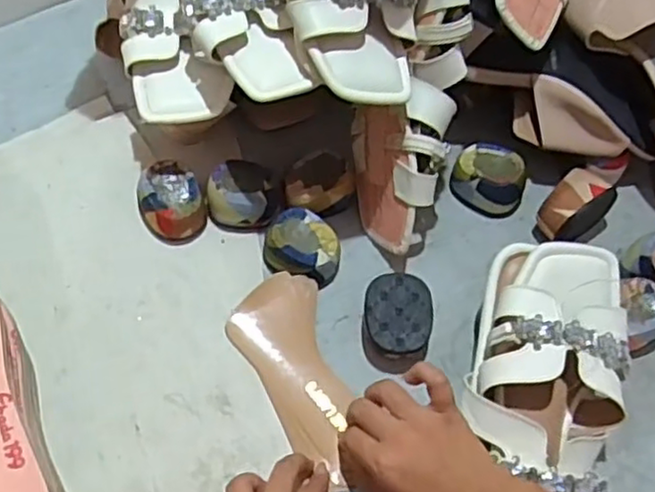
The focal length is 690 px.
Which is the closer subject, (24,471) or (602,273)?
(24,471)

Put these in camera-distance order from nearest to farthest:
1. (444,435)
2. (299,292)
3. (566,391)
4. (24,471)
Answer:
(24,471) < (444,435) < (566,391) < (299,292)

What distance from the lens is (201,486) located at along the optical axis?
1.564 ft

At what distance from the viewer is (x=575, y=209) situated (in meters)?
0.548

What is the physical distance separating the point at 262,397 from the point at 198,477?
0.234ft

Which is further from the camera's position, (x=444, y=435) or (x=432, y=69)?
(x=432, y=69)

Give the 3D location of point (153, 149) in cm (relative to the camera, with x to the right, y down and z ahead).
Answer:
(-15.4, -8.5, 60.2)

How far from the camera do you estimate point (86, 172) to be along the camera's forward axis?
0.583 meters

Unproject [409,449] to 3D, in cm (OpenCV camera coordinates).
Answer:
(5.1, 12.6, 42.7)

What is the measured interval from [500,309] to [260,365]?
18.1 cm

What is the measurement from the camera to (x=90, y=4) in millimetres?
673

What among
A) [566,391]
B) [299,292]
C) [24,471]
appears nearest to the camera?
[24,471]

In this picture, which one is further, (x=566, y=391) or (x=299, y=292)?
(x=299, y=292)

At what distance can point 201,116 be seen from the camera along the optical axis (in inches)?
20.18

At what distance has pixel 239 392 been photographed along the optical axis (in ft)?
1.670

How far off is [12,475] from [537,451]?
327mm

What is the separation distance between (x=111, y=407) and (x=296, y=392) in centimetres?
13.6

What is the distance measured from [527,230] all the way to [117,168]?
35.5 cm

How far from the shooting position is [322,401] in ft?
1.690

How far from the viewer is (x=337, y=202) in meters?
0.571

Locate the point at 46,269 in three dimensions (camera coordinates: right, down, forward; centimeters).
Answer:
(-22.5, 1.9, 54.4)

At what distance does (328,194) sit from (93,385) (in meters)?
0.235

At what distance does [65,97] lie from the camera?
62.8cm
